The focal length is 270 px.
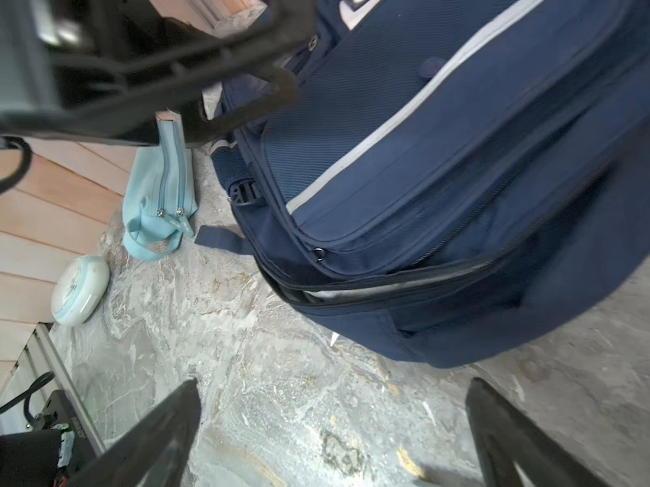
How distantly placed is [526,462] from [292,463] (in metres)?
0.19

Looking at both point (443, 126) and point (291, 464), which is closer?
point (443, 126)

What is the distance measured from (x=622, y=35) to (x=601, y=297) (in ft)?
0.41

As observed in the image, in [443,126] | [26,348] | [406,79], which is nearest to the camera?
[443,126]

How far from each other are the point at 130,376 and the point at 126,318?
0.277 feet

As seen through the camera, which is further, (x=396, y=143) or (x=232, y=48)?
(x=396, y=143)

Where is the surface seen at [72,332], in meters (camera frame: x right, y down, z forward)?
(-0.417, 0.139, 0.466)

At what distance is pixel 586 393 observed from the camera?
14.4 cm

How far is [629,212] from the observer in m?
0.12

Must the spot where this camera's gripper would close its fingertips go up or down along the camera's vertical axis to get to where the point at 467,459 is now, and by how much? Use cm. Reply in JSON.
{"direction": "down", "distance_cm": 7.0}

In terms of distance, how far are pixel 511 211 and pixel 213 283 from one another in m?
0.30

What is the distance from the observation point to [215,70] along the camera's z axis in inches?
3.41

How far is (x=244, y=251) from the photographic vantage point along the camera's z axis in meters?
0.32

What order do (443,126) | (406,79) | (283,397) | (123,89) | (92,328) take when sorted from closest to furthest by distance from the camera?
(123,89)
(443,126)
(406,79)
(283,397)
(92,328)

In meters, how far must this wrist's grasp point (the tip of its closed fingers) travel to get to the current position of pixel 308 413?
0.14

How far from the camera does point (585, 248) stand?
0.407ft

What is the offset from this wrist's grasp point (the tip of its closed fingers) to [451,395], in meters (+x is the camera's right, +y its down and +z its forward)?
(0.080, 0.042, 0.078)

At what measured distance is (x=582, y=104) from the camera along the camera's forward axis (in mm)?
134

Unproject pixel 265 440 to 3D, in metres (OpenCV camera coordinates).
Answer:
(-0.048, 0.151, 0.228)

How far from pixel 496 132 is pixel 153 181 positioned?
1.361 ft

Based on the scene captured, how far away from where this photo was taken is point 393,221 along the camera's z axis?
173 millimetres

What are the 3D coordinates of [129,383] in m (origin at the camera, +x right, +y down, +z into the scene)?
(-0.238, 0.161, 0.344)

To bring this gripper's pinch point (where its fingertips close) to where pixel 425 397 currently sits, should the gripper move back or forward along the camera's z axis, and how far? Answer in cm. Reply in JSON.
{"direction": "forward", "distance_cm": 8.5}

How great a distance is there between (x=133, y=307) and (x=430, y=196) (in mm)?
427

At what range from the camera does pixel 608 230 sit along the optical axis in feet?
0.40

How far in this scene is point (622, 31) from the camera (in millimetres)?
132

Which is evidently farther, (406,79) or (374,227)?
(406,79)
